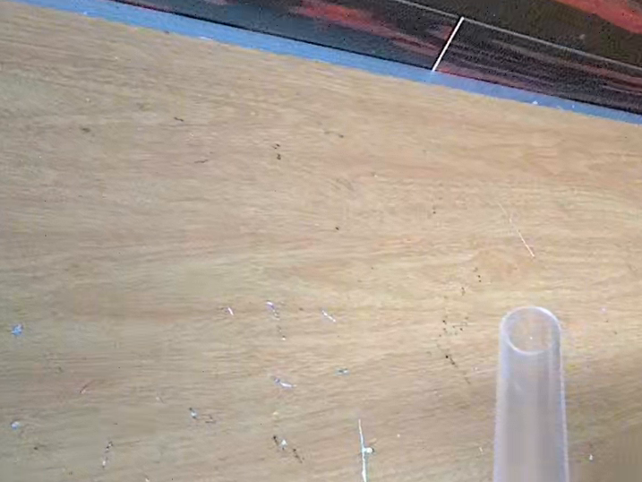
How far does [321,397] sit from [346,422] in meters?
0.019

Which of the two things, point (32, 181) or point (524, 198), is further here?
point (524, 198)

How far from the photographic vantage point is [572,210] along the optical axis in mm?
520

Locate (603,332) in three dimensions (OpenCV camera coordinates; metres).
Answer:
(0.223, 0.066, 0.441)

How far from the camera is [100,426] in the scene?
30.5cm

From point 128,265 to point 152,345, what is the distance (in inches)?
1.75

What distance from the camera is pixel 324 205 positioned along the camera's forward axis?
0.426 metres

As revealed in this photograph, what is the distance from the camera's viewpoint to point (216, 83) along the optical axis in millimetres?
459

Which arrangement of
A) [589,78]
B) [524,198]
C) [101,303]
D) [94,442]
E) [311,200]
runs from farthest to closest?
[589,78] > [524,198] > [311,200] > [101,303] > [94,442]

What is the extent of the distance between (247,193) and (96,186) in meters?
0.077

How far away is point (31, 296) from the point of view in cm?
33.4

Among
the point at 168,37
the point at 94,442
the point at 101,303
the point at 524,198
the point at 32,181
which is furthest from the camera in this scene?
the point at 524,198

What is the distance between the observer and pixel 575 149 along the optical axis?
0.578 meters

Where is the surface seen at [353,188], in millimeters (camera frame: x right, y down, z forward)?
(26, -32, 443)

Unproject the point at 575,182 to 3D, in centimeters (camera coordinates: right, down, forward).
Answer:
(23.8, -5.6, 54.6)

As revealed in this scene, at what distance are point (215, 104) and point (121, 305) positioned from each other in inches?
6.11

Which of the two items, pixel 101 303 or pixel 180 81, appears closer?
pixel 101 303

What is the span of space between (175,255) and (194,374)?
0.067 m

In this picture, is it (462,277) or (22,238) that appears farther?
(462,277)

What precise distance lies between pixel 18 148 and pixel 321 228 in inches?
6.03

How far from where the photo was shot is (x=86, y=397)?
31.3 centimetres

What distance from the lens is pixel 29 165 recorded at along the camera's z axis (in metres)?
0.377

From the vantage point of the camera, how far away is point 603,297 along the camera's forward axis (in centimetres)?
46.6
